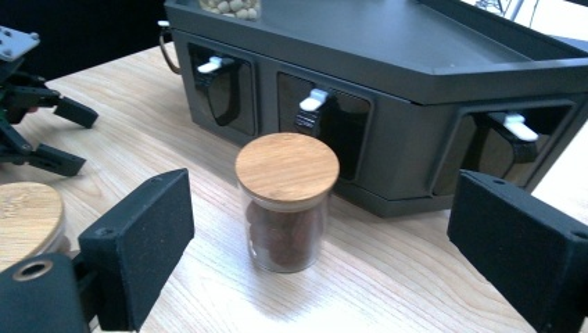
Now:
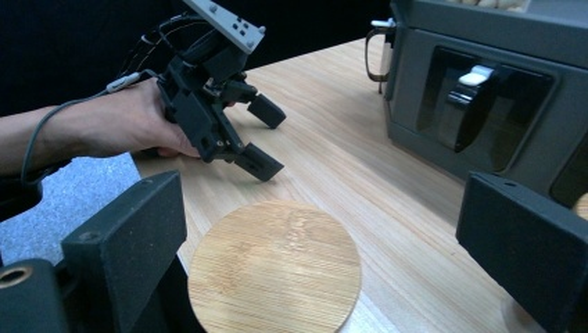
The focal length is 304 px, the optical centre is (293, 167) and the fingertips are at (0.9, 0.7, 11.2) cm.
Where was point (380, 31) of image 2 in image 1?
[166, 30]
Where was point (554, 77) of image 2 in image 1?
[250, 62]
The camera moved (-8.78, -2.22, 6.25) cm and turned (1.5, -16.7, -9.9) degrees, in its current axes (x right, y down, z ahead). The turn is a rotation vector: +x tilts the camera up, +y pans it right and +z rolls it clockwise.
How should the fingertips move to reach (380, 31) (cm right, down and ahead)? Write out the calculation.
In image 1: (166, 30)
Lens distortion: small
Without the rotation = (166, 30) rotated by (-1.5, 16.7, 9.9) degrees = (284, 37)
Parallax in x = 284 − 380 = -96 px
Pixels from centre = 284 − 293 = -9 px
Depth = (focal length × move right − pixels from centre × move ahead) / parallax = (304 × (-8.78) − (-9) × 6.25) / (-96) = (-2669.12 − (-56.25)) / (-96) = -2612.87 / (-96) = 27.2 cm
Right of the camera ≈ 7.9 cm
Down from the camera ≈ -12.3 cm
From the fingertips = (right, down, depth) − fingertips = (7.9, -12.3, 27.2) − (0.9, 0.7, 11.2) = (7.0, -13.0, 16.0) cm
Between the fingers? no
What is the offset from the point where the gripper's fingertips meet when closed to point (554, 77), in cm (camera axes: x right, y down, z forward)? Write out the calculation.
In image 1: (250, 62)
Lens distortion: small
Without the rotation = (250, 62) rotated by (-1.5, 16.7, 9.9) degrees = (357, 72)
Parallax in x = 357 − 554 = -197 px
Pixels from centre = 357 − 293 = 64 px
Depth = (focal length × move right − pixels from centre × move ahead) / parallax = (304 × (-8.78) − 64 × 6.25) / (-197) = (-2669.12 − 400) / (-197) = -3069.12 / (-197) = 15.6 cm
Right of the camera = (x − centre x) × depth / focal length = (554 − 293) × 15.6 / 304 = 13.4 cm
Down from the camera = (y − centre y) × depth / focal length = (77 − 167) × 15.6 / 304 = -4.6 cm
From the fingertips = (right, down, depth) − fingertips = (13.4, -4.6, 15.6) − (0.9, 0.7, 11.2) = (12.5, -5.3, 4.4) cm
Between the fingers? no
